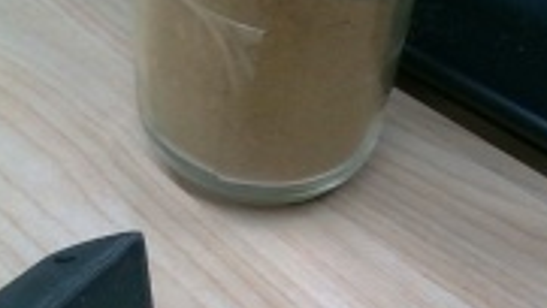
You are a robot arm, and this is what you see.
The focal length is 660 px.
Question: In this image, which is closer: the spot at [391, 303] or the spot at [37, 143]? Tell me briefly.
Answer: The spot at [391, 303], it seems.

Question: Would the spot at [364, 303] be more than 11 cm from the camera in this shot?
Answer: Yes.

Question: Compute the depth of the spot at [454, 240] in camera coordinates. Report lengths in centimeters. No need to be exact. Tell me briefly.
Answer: 20 cm from the camera.

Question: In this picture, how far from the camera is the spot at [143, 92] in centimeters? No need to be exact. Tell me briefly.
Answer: It's roughly 20 cm from the lens.

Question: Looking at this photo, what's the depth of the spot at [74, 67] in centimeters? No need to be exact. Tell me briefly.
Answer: It's roughly 24 cm from the lens.

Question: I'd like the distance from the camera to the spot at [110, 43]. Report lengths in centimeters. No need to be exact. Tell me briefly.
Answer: 25 cm from the camera.

